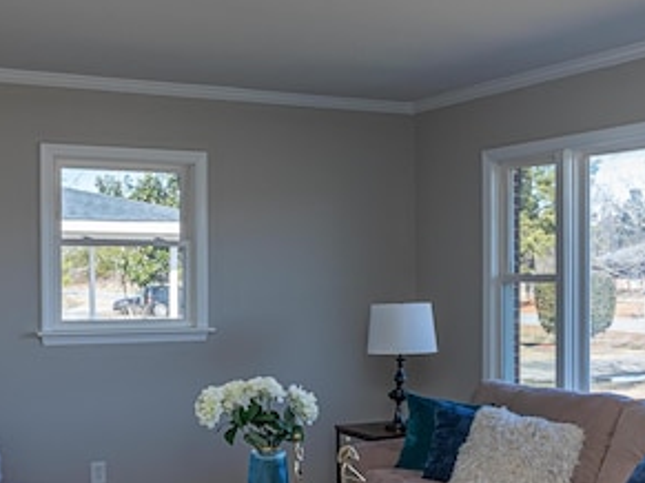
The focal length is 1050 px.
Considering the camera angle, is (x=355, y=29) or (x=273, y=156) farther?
(x=273, y=156)

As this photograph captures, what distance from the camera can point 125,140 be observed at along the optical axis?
583cm

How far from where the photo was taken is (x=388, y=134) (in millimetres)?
6574

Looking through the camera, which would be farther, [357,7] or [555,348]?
[555,348]

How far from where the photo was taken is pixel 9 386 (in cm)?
549

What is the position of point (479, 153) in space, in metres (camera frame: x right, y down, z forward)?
(0.90, -0.49, 5.99)

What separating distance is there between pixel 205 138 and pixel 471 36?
1877 mm

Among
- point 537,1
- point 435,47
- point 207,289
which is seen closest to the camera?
point 537,1

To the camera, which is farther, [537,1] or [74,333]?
[74,333]

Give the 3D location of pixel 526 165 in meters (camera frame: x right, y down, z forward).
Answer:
(1.11, -0.41, 5.72)

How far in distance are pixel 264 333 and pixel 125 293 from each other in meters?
0.85

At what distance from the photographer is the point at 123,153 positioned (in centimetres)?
582

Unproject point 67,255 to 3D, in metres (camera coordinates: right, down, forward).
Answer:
(-1.37, 0.08, 5.72)

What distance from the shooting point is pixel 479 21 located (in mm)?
4479

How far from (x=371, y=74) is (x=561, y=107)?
1.01m

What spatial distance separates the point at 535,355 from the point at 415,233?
1.33 metres

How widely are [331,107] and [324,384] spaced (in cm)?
167

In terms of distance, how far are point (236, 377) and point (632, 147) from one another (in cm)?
256

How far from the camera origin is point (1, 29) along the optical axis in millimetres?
4618

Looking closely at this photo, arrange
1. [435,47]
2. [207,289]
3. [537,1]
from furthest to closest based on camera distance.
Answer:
[207,289] → [435,47] → [537,1]

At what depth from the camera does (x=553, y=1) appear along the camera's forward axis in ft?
13.6

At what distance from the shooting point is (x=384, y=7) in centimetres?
426

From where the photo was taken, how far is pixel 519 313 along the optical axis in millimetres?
5745
